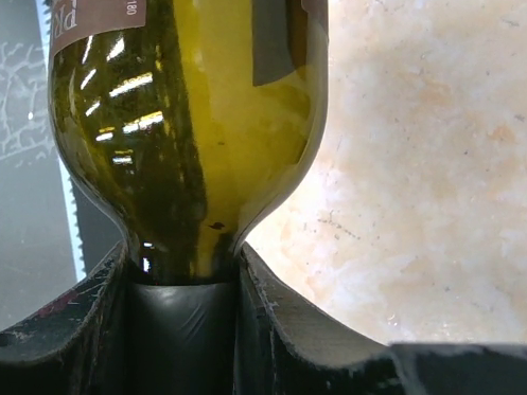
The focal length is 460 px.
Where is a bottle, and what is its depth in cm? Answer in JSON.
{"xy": [187, 72], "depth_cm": 9.3}
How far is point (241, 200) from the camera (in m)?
0.104
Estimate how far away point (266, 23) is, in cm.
9.7
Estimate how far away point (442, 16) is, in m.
0.307
